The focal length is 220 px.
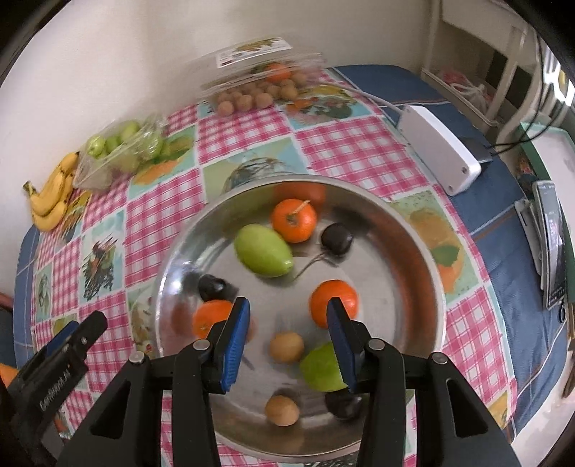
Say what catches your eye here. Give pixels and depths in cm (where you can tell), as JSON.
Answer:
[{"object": "white power adapter", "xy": [440, 149], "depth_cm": 18.2}, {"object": "steel bowl", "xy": [424, 252], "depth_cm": 14.7}, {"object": "phone", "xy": [552, 248]}]

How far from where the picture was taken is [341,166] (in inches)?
8.78

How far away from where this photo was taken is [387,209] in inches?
6.46

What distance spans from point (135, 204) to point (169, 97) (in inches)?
8.96

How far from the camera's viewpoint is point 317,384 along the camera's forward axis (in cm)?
12.7

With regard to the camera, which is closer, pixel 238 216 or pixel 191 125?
pixel 238 216

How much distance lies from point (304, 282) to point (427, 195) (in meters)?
0.163

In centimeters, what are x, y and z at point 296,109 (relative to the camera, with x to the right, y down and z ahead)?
(1.4, -19.3, 26.8)

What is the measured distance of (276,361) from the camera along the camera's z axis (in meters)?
0.163

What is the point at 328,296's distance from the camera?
14.7cm

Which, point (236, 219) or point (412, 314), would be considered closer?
point (412, 314)

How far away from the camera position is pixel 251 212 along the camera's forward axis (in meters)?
0.199

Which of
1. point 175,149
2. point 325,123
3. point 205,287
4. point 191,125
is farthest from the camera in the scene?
point 191,125

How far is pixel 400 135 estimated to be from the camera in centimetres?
23.2

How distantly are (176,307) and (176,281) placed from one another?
0.077 feet

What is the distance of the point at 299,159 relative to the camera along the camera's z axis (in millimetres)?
233

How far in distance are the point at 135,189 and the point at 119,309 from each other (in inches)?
6.65

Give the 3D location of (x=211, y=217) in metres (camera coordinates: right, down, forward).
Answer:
(-0.066, -0.025, 0.186)
